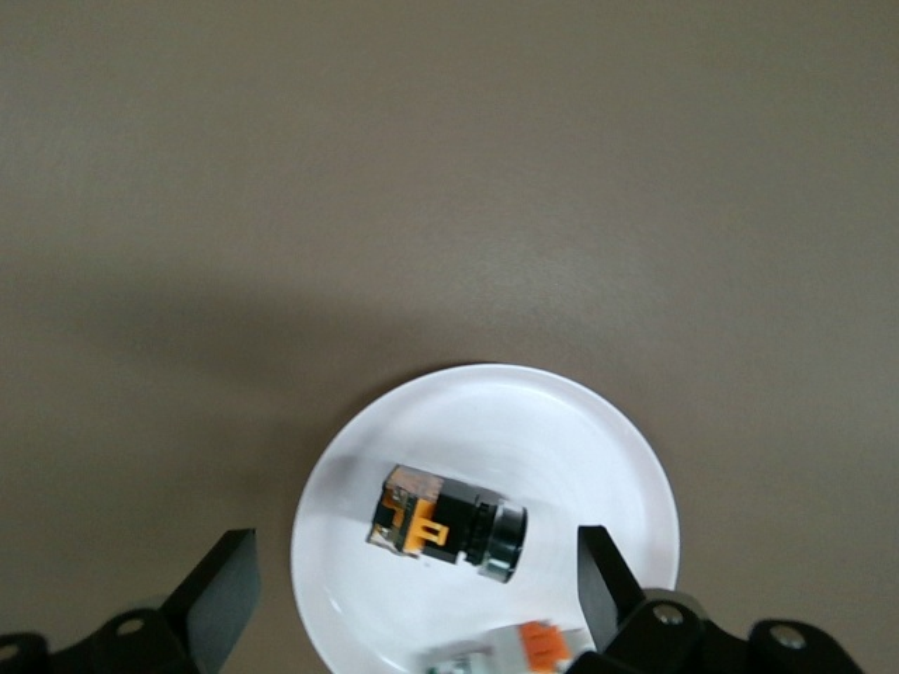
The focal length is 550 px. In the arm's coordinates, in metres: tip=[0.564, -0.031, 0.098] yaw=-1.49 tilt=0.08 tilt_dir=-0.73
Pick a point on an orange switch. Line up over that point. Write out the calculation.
Orange switch: pixel (445, 524)
Spot straight below the gripper: (417, 449)
Error right in the picture ≈ 0.012 m
Error up in the picture ≈ -0.025 m
Picture right, in the arm's axes = (cos(yaw), sin(yaw)) = (cos(-1.49), sin(-1.49)) = (0.081, -0.997)
Picture up, in the arm's axes = (-sin(yaw), cos(yaw)) = (0.997, 0.081)
Move = error right × picture right + error up × picture up = 0.012 × (0.081, -0.997) + (-0.025) × (0.997, 0.081) = (-0.024, -0.014) m
Target = tip + move = (0.564, -0.031) + (-0.024, -0.014) = (0.540, -0.045) m
Distance to move = √((-0.024)² + (-0.014)²) = 0.028 m
Already lined up (within 0.02 m)? 0.028 ≥ 0.02, so no
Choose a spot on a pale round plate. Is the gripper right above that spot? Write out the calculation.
Pale round plate: pixel (562, 437)
Spot straight below the gripper: (417, 449)
Error right in the picture ≈ 0.071 m
Error up in the picture ≈ 0.003 m
Picture right, in the arm's axes = (cos(yaw), sin(yaw)) = (cos(-1.49), sin(-1.49)) = (0.081, -0.997)
Picture up, in the arm's axes = (-sin(yaw), cos(yaw)) = (0.997, 0.081)
Move = error right × picture right + error up × picture up = 0.071 × (0.081, -0.997) + 0.003 × (0.997, 0.081) = (0.009, -0.071) m
Target = tip + move = (0.564, -0.031) + (0.009, -0.071) = (0.573, -0.102) m
Distance to move = √(0.009² + (-0.071)²) = 0.072 m
Lined up (within 0.02 m)? 0.072 ≥ 0.02, so no
